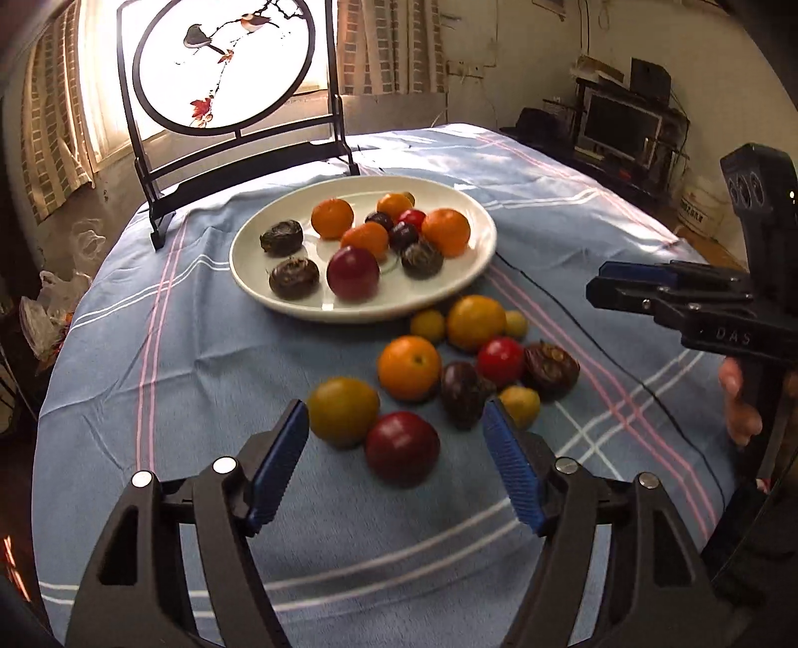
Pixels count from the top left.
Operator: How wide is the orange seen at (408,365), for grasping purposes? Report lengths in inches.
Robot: 1.4in
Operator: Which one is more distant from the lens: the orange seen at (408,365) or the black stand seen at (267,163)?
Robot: the black stand
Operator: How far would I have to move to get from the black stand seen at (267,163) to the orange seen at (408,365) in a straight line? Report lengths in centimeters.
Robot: 45.8cm
